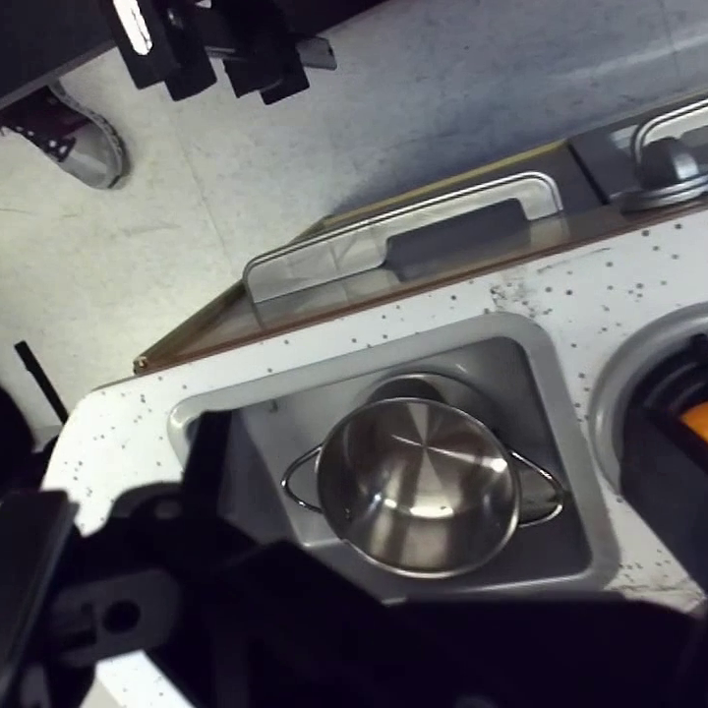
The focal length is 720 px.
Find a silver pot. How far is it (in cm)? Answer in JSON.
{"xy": [417, 473], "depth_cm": 51.2}
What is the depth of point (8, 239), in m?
1.155
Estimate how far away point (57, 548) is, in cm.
10.2
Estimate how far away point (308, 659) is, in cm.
8.0
